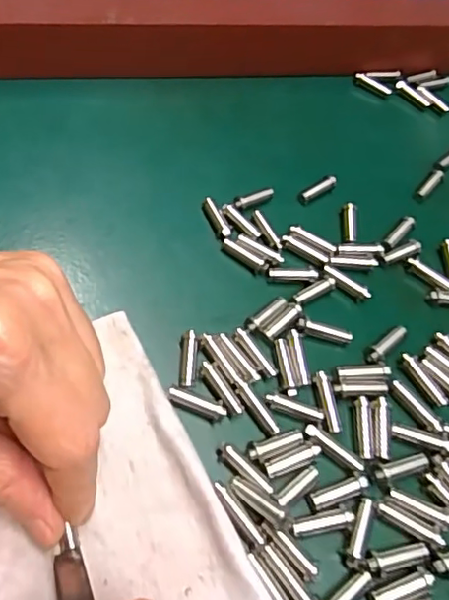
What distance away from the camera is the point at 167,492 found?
20.5 cm

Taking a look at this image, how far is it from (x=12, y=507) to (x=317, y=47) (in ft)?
0.853

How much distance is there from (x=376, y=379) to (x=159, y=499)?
9.3 centimetres

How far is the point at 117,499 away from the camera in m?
0.200

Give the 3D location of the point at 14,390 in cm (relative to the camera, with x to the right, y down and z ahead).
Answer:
(-5.5, 2.2, 14.7)

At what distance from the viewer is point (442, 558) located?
21.7 centimetres

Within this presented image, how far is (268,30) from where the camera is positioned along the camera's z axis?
277 mm

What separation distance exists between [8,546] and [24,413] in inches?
2.32

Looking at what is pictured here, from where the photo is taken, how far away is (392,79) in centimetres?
32.6

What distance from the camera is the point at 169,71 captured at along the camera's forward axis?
286 mm

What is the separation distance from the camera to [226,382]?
0.223 metres

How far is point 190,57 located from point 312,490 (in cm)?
20.4

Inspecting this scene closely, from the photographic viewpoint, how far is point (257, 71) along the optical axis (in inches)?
11.93

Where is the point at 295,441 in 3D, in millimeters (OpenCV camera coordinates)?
(22, 45, 221)

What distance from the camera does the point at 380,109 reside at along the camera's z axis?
32.3cm

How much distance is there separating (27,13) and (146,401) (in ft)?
0.606

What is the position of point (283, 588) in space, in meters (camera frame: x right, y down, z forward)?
(0.014, 0.081, 0.201)
